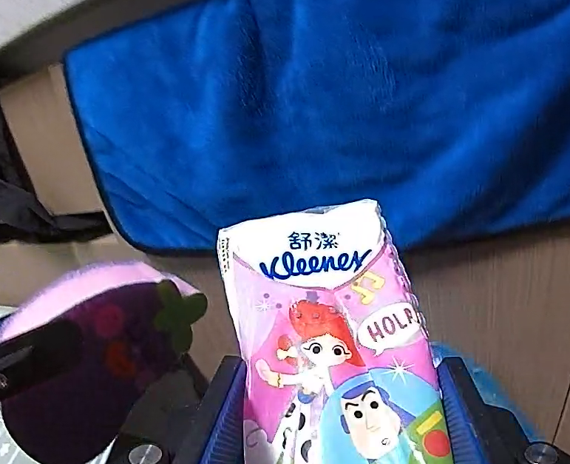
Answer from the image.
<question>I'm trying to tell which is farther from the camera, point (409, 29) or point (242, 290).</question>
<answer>Point (409, 29).</answer>
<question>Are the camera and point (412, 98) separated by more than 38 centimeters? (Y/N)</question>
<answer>N.</answer>
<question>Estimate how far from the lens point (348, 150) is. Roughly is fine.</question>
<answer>25 centimeters.</answer>
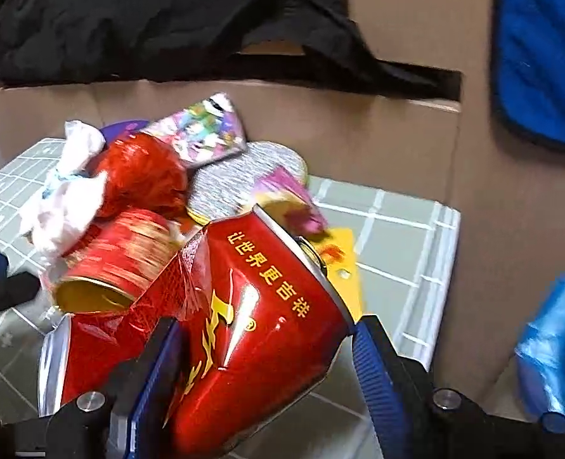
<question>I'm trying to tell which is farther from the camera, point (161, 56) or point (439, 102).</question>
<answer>Point (161, 56).</answer>
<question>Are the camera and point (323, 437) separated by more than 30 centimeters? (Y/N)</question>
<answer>N.</answer>
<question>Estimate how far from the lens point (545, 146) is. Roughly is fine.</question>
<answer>23 centimeters.</answer>
